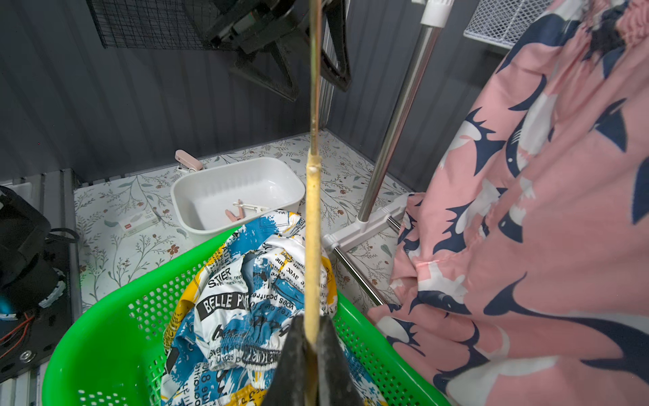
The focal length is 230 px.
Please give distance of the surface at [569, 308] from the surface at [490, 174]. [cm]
~20.3 centimetres.
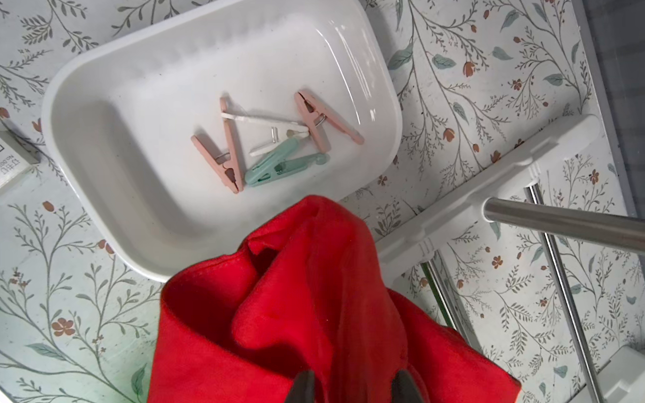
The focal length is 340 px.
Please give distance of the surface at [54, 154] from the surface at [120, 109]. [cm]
~7.5 centimetres.
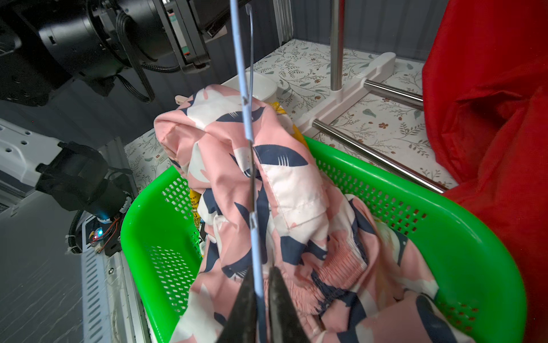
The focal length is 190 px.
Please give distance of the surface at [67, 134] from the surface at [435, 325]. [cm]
~81.1 centimetres.
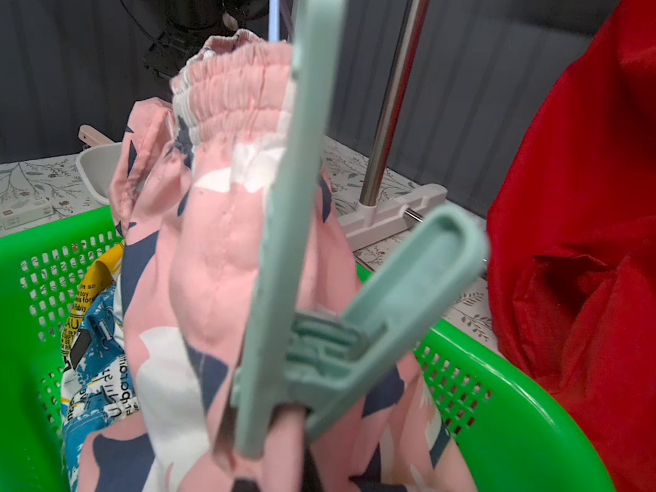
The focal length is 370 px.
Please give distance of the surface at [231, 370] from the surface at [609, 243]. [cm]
~31.3 centimetres.
